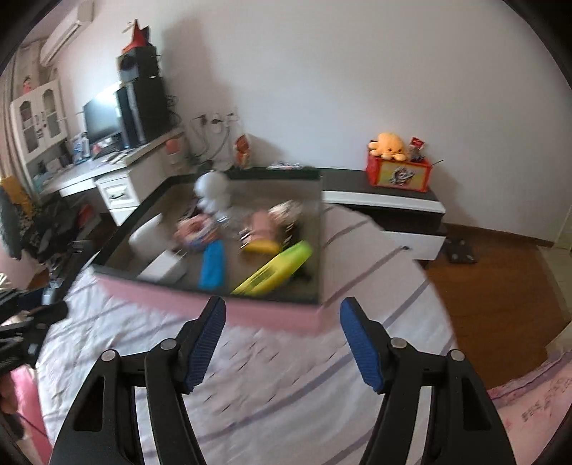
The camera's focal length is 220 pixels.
the white striped sheet at (286, 386) z distance from camera (inches) = 6.1
depth excess of the orange plush octopus at (390, 145) over the yellow-green marker at (275, 268) (inches) = 26.0
depth at the spot at pixel (328, 192) (inches) = 38.8
the spot at pixel (320, 326) z-depth (inches) = 7.1
front-most of the blue bar at (213, 264), the spot at pixel (334, 215) = blue bar at (213, 264)
nearest to cam (the box at (272, 316)|the low cabinet at (386, 204)) = box
